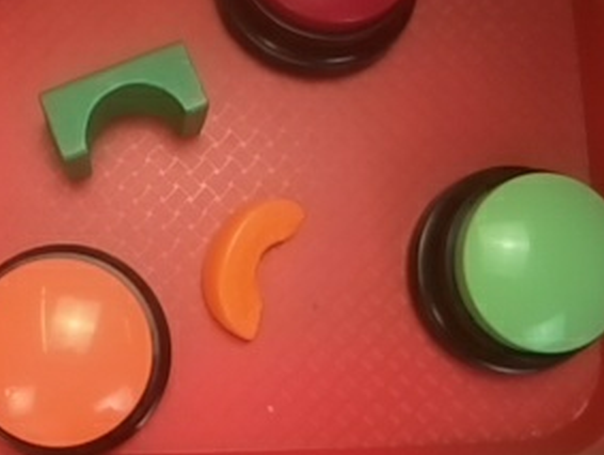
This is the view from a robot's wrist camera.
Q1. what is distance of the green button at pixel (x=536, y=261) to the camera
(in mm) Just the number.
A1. 306

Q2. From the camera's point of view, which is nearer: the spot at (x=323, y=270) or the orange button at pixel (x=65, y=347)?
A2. orange button at pixel (x=65, y=347)

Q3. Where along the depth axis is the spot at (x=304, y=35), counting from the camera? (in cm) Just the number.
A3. 32.0

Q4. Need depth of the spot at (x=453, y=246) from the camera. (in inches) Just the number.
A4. 12.1

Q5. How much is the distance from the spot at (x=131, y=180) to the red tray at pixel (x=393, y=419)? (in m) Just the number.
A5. 0.157

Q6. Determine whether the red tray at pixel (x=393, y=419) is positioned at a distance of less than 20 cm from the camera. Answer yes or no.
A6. No.

